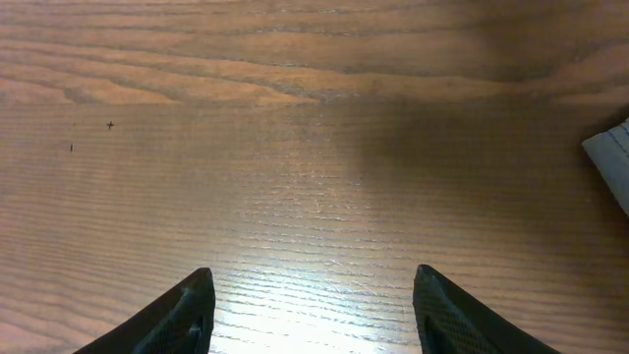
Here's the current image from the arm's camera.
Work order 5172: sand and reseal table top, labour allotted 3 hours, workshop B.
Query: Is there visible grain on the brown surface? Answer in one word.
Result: Yes
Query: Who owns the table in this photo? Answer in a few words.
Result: Can't tell from the photo
Query: Vertical offset of the point located at column 613, row 156 w.r.t. gripper axis, tool frame. Round it.
Result: 1 cm up.
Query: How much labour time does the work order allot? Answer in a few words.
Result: 3 hours
Query: Is the point located at column 613, row 156 to the gripper's left or to its right?
Result: Right.
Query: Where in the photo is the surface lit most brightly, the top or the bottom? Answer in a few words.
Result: Near the bottom
